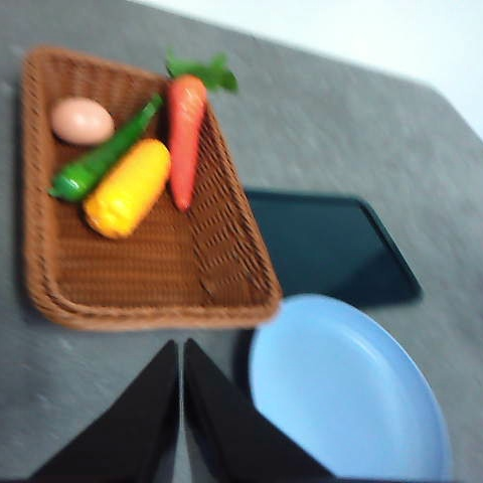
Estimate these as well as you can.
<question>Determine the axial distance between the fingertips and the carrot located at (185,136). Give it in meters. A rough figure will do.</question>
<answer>0.37 m.</answer>
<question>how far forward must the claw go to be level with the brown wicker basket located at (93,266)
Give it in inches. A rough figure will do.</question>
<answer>10 in.</answer>
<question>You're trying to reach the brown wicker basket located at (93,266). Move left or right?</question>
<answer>Left.</answer>
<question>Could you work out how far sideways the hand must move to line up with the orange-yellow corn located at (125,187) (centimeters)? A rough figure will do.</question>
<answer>Left by 5 cm.</answer>
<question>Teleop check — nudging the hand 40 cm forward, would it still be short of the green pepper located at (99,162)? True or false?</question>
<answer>False.</answer>
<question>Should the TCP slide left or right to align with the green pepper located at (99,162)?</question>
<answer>Left.</answer>
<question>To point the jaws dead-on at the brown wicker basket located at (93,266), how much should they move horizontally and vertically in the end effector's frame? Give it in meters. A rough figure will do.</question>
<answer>Left by 0.07 m / down by 0.08 m.</answer>
